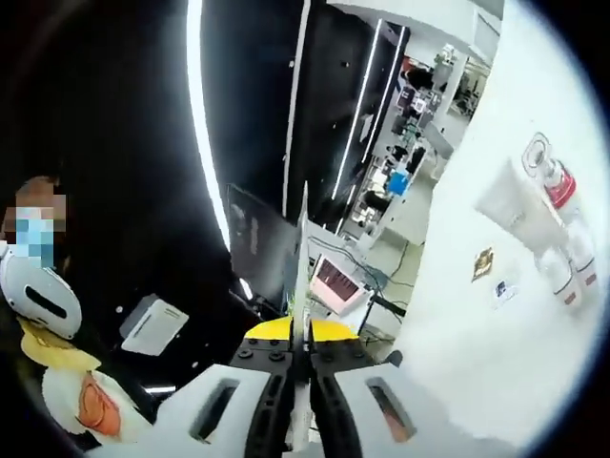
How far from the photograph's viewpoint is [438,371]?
0.239m

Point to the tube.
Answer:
[519, 215]

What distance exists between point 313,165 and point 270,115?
6.112 ft

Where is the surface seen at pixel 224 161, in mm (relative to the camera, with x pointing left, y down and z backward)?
(976, -857, -2305)

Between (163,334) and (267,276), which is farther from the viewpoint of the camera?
(163,334)

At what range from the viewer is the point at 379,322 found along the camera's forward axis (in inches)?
75.04

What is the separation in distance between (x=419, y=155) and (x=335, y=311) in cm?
225.7

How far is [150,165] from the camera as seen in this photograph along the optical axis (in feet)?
4.939

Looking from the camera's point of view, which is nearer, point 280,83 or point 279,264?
point 279,264

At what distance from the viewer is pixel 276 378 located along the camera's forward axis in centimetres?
5.7

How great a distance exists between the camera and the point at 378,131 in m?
5.099

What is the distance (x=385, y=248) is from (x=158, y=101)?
160.78 inches

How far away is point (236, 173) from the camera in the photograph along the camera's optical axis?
257.9 cm

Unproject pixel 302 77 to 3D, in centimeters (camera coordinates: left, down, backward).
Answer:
(-0.9, -234.6, -246.7)

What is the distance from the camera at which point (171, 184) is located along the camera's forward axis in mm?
1826

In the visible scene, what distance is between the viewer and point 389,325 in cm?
184.9

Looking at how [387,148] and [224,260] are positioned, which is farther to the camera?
[387,148]

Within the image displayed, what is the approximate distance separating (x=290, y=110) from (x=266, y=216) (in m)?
2.580
